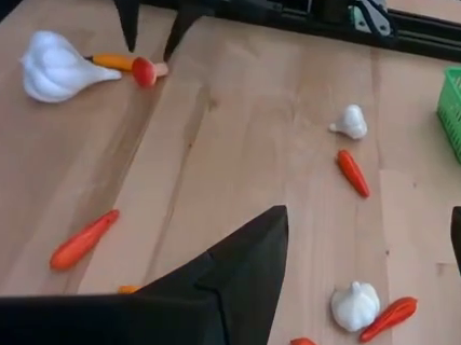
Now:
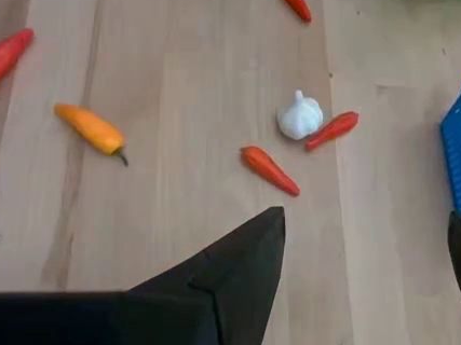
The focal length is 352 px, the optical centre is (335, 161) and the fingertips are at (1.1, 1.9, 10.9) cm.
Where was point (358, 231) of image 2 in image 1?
out of view
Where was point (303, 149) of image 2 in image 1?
[357, 339]
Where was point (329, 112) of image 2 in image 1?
[386, 297]
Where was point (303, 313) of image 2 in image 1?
out of view
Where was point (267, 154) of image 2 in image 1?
out of view
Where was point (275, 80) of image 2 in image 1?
[330, 259]
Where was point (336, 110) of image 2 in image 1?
[393, 294]
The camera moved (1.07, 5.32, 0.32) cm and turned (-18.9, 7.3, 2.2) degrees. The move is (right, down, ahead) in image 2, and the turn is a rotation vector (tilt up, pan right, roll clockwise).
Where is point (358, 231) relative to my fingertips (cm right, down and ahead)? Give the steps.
Same point in image 1: out of view, so can't triangulate
Estimated depth ≈ 28.8 cm
Right of the camera = (x - centre x) * depth / focal length = (358 - 335) * 28.8 / 352 = 1.9 cm
Down from the camera = (y - centre y) * depth / focal length = (231 - 161) * 28.8 / 352 = 5.7 cm
From the fingertips = (right, down, depth) - fingertips = (1.9, 5.7, 28.8) - (1.1, 1.9, 10.9) = (0.8, 3.8, 17.9) cm
Between the fingers? no
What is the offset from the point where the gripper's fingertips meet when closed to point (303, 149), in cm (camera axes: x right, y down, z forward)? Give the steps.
Same point in image 1: (357, 339)
Lens distortion: small
Without the rotation = (357, 339) rotated by (18.9, -7.3, -2.2) degrees = (316, 210)
Shift in y = 210 - 149 = 61 px
Pixels from centre = 210 - 161 = 49 px
Depth = (focal length * move down - pixels from centre * move ahead) / shift = (352 * 5.32 - 49 * 0.32) / 61 = (1872.64 - 15.68) / 61 = 1856.96 / 61 = 30.4 cm
Right of the camera = (x - centre x) * depth / focal length = (303 - 335) * 30.4 / 352 = -2.8 cm
Down from the camera = (y - centre y) * depth / focal length = (149 - 161) * 30.4 / 352 = -1.0 cm
From the fingertips = (right, down, depth) - fingertips = (-2.8, -1.0, 30.4) - (1.1, 1.9, 10.9) = (-3.9, -2.9, 19.5) cm
Between the fingers? no
